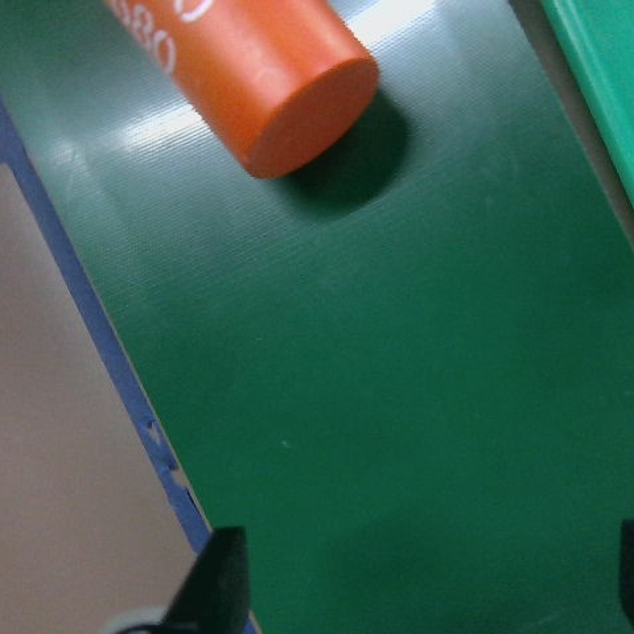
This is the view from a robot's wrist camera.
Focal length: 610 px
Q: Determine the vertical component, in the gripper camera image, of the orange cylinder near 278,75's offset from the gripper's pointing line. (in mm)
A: Up 115mm
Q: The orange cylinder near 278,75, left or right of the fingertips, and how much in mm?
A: Left 37mm
